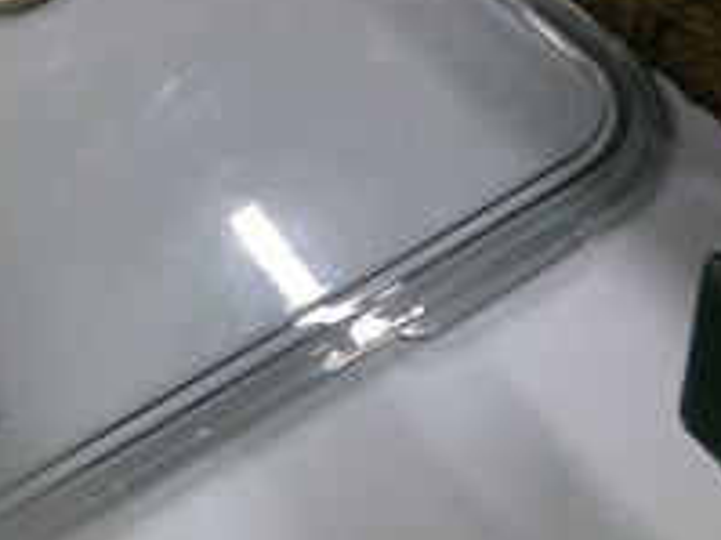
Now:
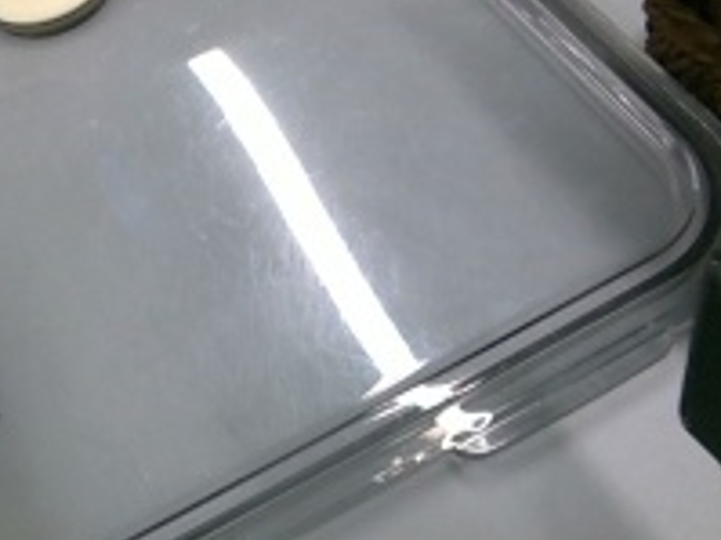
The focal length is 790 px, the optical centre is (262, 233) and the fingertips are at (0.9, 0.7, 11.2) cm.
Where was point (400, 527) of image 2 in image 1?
[356, 406]
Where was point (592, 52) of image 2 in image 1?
out of view
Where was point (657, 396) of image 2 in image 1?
[581, 281]
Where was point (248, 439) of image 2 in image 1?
[212, 339]
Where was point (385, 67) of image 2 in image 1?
[328, 19]
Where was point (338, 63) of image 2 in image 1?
[285, 19]
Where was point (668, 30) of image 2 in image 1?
out of view
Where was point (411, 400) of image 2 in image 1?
[356, 296]
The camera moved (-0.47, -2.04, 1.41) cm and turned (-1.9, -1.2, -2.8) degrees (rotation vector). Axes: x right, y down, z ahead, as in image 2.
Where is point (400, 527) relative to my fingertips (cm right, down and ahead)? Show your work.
Match in image 1: (356, 406)
Lens distortion: small
Without the rotation = (356, 406) rotated by (1.9, 1.2, 2.8) degrees = (364, 384)
Shift in y = 384 - 527 = -143 px
Pixels from centre = 384 - 233 = 151 px
Depth = (focal length * move down - pixels from centre * move ahead) / shift = (790 * (-2.04) - 151 * 1.41) / (-143) = (-1611.6 - 212.91) / (-143) = -1824.51 / (-143) = 12.8 cm
Right of the camera = (x - centre x) * depth / focal length = (400 - 262) * 12.8 / 790 = 2.2 cm
Down from the camera = (y - centre y) * depth / focal length = (527 - 233) * 12.8 / 790 = 4.8 cm
Offset = (right, down, depth) - fingertips = (2.2, 4.8, 12.8) - (0.9, 0.7, 11.2) = (1.3, 4.1, 1.6) cm
Between the fingers? no
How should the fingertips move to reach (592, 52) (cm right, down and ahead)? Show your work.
Match in image 1: out of view, so can't triangulate
Estimated depth: about 16.7 cm
Right of the camera = (x - centre x) * depth / focal length = (592 - 262) * 16.7 / 790 = 7.0 cm
Down from the camera = (y - centre y) * depth / focal length = (52 - 233) * 16.7 / 790 = -3.8 cm
Offset = (right, down, depth) - fingertips = (7.0, -3.8, 16.7) - (0.9, 0.7, 11.2) = (6.1, -4.5, 5.5) cm
Between the fingers? no
